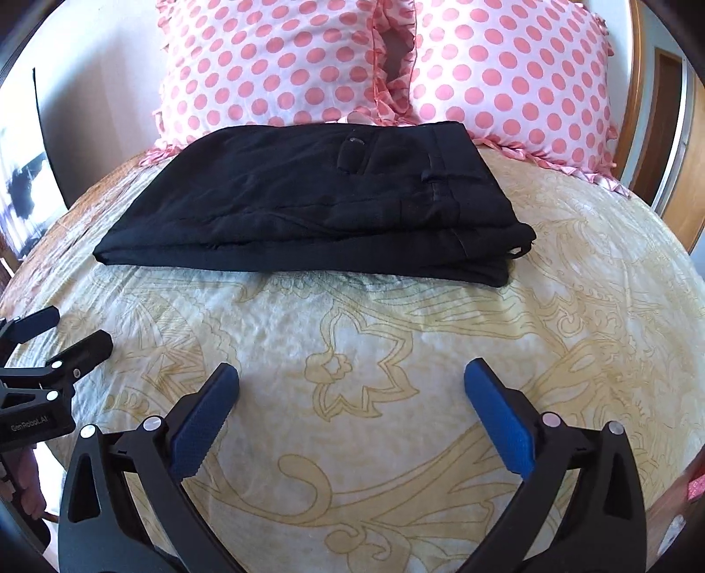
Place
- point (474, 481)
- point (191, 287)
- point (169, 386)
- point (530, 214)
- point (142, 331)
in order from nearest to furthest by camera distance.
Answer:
point (474, 481), point (169, 386), point (142, 331), point (191, 287), point (530, 214)

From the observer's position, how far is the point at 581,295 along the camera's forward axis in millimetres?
133

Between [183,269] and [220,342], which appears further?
[183,269]

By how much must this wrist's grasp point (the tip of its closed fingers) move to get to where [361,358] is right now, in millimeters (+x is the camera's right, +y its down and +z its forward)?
(3, -6, -16)

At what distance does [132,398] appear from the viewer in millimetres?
92

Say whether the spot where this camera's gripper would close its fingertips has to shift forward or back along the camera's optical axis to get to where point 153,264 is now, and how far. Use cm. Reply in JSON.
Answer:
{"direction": "forward", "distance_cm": 2.3}

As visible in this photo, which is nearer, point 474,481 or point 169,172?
point 474,481

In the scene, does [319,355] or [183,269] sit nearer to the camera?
[319,355]

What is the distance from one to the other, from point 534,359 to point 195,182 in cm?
28.8

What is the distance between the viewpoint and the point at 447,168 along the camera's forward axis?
0.176 m

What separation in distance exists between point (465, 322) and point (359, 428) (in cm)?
7.0

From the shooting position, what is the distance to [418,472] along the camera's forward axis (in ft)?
0.262

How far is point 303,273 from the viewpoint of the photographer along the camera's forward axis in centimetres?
14.8

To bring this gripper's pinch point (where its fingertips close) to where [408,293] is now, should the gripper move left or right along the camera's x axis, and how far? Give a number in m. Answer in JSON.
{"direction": "right", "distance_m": 0.028}

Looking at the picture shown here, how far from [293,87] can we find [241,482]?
0.438m

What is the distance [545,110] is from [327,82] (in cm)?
32.3

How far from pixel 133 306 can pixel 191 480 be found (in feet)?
0.392

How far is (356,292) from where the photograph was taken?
138 mm

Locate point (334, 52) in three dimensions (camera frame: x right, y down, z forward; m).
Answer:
(-0.025, -0.346, 0.291)

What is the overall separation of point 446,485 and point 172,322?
152mm

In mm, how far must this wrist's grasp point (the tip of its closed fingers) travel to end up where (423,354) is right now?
35

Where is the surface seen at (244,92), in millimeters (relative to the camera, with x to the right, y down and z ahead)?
(-166, -301, 320)

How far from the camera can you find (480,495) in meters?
0.070

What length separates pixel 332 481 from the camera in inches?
3.10

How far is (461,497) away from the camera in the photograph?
0.071m

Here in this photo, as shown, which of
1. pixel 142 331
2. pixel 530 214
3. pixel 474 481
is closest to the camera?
pixel 474 481

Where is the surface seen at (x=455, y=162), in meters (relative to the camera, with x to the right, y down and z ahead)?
(0.080, -0.095, 0.183)
